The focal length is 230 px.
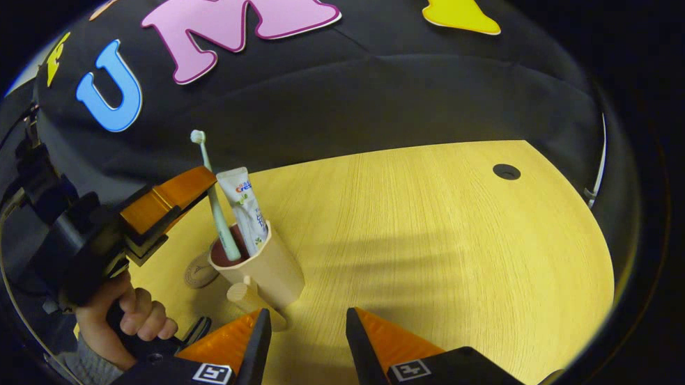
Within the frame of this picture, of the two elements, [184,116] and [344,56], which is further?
[184,116]

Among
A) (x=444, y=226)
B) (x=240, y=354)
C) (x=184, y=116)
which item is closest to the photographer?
(x=240, y=354)

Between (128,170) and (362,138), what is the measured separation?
0.819 meters

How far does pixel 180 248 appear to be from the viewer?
14.82 inches

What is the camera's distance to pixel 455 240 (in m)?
0.231

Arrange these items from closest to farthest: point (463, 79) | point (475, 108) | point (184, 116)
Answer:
point (463, 79) → point (475, 108) → point (184, 116)

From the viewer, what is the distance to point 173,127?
0.436 m

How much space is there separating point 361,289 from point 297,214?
0.192 meters

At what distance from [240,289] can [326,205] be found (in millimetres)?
237

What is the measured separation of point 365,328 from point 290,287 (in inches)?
4.90

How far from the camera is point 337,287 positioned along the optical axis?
22.2 cm

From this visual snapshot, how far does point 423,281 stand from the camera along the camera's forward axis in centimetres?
20.0

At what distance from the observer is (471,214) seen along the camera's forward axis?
0.840ft

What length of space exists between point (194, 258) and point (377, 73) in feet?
1.654

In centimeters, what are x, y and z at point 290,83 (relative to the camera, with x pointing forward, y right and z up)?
(36.4, -8.5, 23.1)

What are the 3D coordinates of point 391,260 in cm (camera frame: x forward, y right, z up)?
(23.6, 5.7, -8.3)

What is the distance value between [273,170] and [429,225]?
0.419m

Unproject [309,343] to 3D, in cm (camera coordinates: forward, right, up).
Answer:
(16.7, -2.4, -16.2)

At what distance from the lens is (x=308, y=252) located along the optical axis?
281 mm

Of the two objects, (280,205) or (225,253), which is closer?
(225,253)

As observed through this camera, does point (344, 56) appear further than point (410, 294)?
Yes

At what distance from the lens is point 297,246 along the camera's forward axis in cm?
29.5

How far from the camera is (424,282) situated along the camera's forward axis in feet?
0.652
